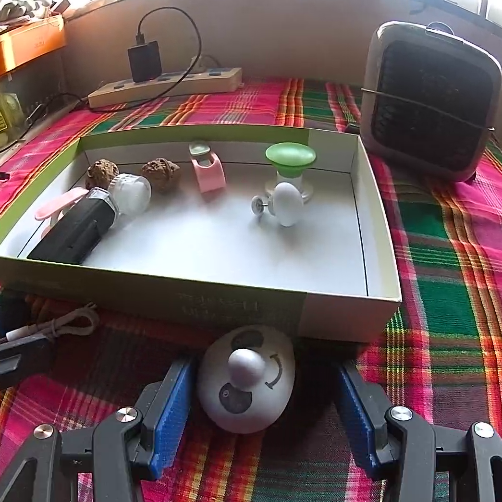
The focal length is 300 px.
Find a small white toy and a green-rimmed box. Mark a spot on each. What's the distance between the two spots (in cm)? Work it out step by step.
Small white toy: at (244, 384), depth: about 10.0 cm
Green-rimmed box: at (196, 260), depth: about 16.3 cm
Offset in the image plane: about 5.7 cm
Depth offset = 16.3 - 10.0 = 6.3 cm
Straight-line distance = sqrt(offset in the image plane^2 + depth offset^2) = sqrt(5.7^2 + 6.3^2) = 8.5 cm
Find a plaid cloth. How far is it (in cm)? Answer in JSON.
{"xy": [501, 334], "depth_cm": 13.1}
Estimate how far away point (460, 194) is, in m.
0.21
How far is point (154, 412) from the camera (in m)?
0.08
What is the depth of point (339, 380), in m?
0.10
